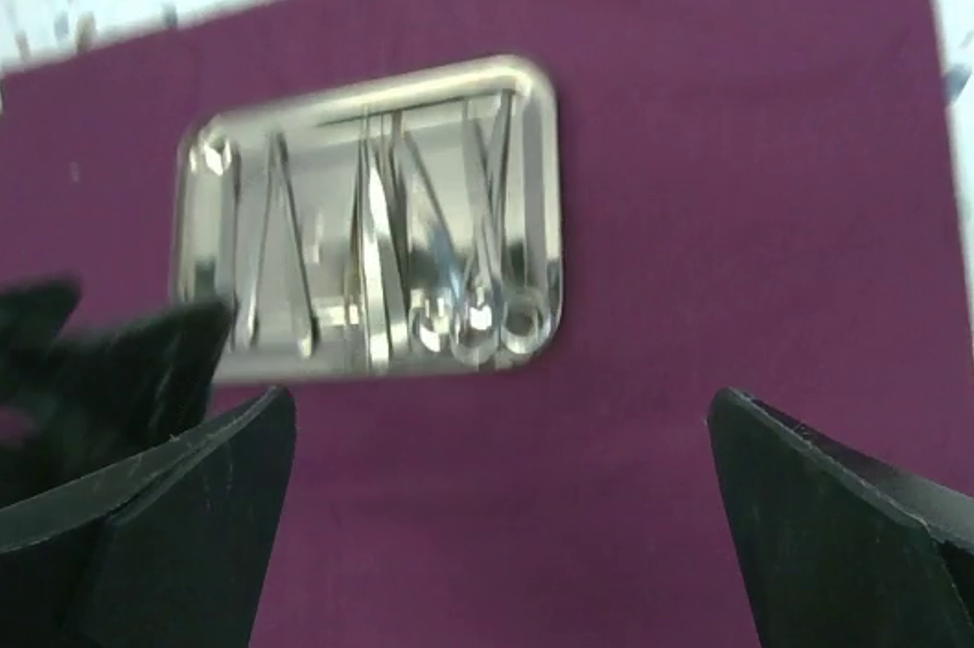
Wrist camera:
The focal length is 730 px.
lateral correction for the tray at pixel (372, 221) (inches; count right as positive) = -3.0
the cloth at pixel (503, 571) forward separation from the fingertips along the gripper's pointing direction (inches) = 2.0
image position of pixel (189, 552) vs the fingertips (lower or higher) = lower
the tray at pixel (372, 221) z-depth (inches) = 16.1
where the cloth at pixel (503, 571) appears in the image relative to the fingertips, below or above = below
